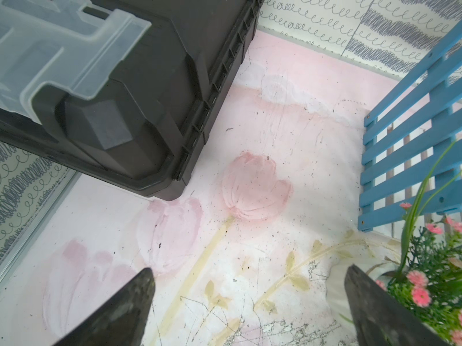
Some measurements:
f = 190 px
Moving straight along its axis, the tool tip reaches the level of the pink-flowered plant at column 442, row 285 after 0.042 metres.
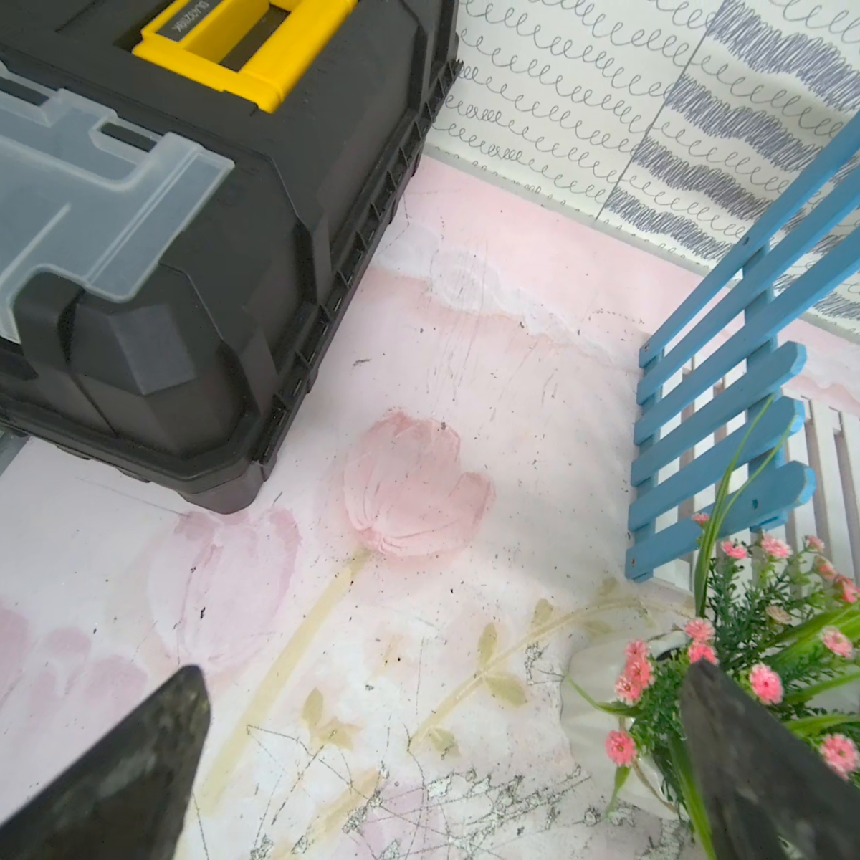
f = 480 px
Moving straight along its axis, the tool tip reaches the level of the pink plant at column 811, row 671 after 0.074 metres.
